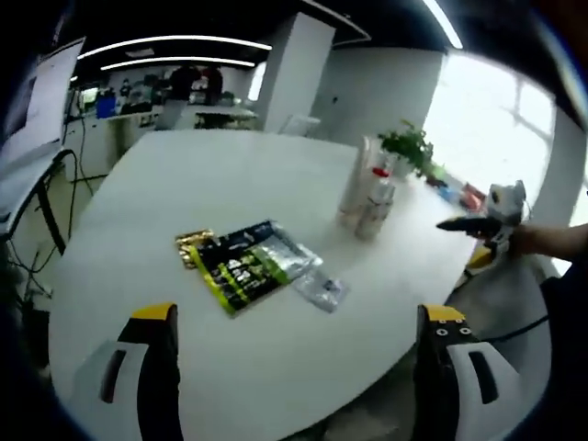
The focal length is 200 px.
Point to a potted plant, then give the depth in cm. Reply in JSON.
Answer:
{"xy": [409, 147], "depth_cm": 89.7}

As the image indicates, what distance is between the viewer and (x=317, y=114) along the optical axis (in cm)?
354.9

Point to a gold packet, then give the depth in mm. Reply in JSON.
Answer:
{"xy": [186, 251], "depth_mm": 238}

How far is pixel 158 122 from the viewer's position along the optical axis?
1465mm

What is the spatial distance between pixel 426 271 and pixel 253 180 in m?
0.458

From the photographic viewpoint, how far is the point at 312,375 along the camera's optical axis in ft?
0.487

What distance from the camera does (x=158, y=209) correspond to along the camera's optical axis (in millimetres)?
293

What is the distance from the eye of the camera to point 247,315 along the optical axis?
0.630 ft

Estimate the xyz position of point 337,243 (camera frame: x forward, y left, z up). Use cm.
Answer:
(34.3, -7.1, -4.4)

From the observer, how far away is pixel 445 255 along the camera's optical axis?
1.325ft

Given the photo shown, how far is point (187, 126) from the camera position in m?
1.782

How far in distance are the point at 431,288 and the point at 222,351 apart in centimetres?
35.7

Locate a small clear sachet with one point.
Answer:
(322, 289)

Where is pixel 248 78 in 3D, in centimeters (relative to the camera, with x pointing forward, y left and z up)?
(431.0, 139.3, 394.7)

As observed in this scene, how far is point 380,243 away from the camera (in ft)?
1.242

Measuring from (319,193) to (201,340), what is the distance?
43.5 cm

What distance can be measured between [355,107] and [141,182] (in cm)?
333.9

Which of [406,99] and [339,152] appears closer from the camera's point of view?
[339,152]

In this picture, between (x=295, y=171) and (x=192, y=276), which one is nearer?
(x=192, y=276)
